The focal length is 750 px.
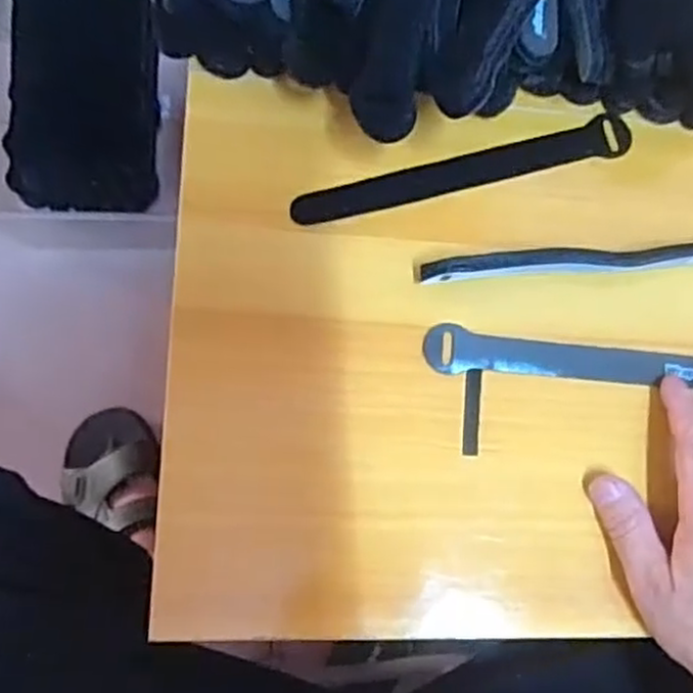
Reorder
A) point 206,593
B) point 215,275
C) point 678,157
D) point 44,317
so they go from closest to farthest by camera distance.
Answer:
point 206,593 < point 215,275 < point 678,157 < point 44,317

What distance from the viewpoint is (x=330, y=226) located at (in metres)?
0.423

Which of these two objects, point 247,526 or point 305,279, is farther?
point 305,279

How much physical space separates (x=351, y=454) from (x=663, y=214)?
0.233 m

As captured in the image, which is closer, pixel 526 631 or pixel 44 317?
pixel 526 631

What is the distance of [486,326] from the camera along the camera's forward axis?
412 millimetres

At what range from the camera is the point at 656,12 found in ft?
1.271

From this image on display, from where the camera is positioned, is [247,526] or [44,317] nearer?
[247,526]

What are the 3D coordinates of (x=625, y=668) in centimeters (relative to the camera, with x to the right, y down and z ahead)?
(17.2, 20.0, 43.0)

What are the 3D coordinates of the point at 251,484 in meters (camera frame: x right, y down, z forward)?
(-0.044, 0.068, 0.374)

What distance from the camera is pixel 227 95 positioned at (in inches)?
17.20

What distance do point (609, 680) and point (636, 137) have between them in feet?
1.084

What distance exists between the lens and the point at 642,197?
433mm

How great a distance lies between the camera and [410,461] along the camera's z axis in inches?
15.52

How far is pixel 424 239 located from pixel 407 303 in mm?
40

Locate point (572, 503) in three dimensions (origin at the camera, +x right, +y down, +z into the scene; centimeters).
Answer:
(12.3, 8.5, 39.0)

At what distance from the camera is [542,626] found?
37.8 centimetres

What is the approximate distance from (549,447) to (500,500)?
1.57 inches

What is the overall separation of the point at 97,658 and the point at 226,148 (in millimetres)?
270

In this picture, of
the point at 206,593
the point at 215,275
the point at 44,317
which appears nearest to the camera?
the point at 206,593

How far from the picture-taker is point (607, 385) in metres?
0.402

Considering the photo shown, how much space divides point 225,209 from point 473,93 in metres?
0.140

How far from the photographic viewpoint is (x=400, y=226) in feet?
1.403
